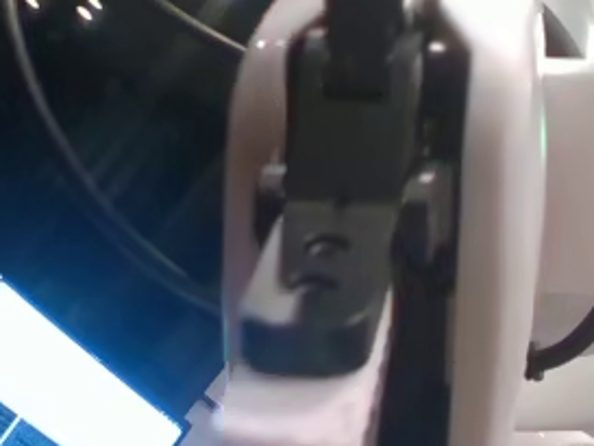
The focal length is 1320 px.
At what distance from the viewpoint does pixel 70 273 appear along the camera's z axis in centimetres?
290.7

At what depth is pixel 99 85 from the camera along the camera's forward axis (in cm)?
308.7

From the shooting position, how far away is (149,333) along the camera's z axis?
9.376ft

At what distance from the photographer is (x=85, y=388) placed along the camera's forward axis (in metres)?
2.09

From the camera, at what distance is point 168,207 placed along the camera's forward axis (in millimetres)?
3198

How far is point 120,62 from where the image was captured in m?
3.10

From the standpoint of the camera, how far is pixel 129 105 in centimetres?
312.4

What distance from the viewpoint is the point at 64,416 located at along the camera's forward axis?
2.08 meters

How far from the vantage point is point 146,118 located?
3.15 m
